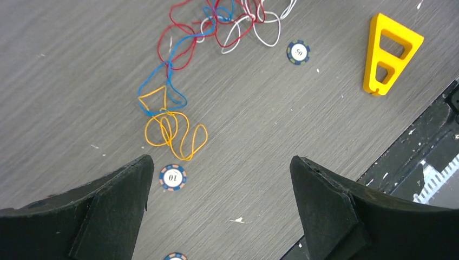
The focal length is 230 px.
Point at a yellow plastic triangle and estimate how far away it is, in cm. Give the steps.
Position in the image: (385, 26)
Opposite edges: (364, 89), (400, 24)
Apparent size = √((400 - 364)² + (89 - 24)²) = 74 px
True size ≈ 12.6 cm
Distance from the camera = focal length × true size / apparent size = 230 × 12.6 / 74 = 39.2 cm
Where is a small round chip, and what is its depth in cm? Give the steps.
Position in the image: (172, 175)
Opposite edges: (166, 165), (178, 189)
Apparent size = √((178 - 166)² + (189 - 165)²) = 27 px
True size ≈ 4.1 cm
Distance from the camera = focal length × true size / apparent size = 230 × 4.1 / 27 = 34.9 cm
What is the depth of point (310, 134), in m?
0.392
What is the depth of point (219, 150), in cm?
36.8
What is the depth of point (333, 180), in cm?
9.8
